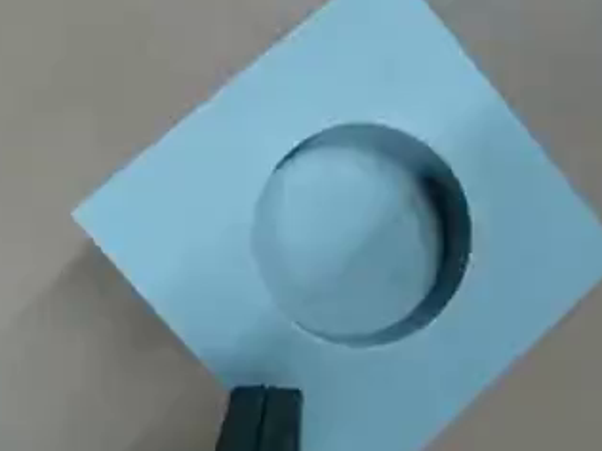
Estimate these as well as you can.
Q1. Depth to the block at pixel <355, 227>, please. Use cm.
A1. 17.6cm.

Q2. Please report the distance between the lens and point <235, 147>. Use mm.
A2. 158mm.

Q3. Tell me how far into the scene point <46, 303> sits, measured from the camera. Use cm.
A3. 23.5cm.

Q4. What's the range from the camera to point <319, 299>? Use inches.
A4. 6.8in.

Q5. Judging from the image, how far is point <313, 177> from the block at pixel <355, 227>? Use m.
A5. 0.015m.

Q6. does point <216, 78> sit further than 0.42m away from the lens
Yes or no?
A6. No.

